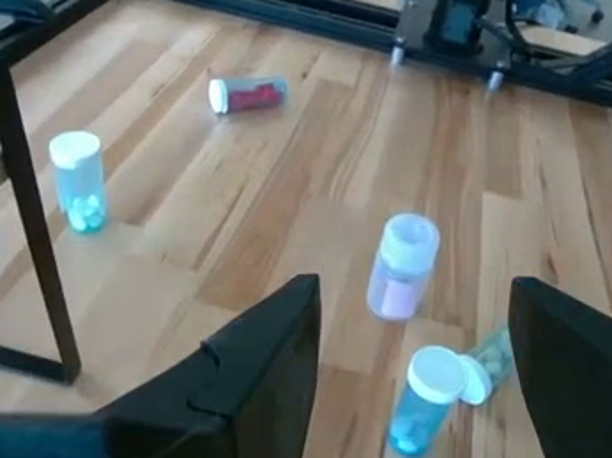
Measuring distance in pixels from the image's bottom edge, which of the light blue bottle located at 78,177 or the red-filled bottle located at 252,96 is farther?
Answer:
The red-filled bottle.
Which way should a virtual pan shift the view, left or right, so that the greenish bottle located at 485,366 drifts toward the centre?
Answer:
Right.
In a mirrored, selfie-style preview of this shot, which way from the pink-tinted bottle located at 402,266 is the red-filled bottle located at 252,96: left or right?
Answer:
Right.
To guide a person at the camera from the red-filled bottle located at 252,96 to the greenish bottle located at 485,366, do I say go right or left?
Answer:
Right.
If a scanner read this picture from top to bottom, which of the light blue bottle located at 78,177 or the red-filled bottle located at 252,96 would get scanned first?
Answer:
The red-filled bottle.
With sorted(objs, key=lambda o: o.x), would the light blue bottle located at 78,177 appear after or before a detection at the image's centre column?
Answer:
Before.
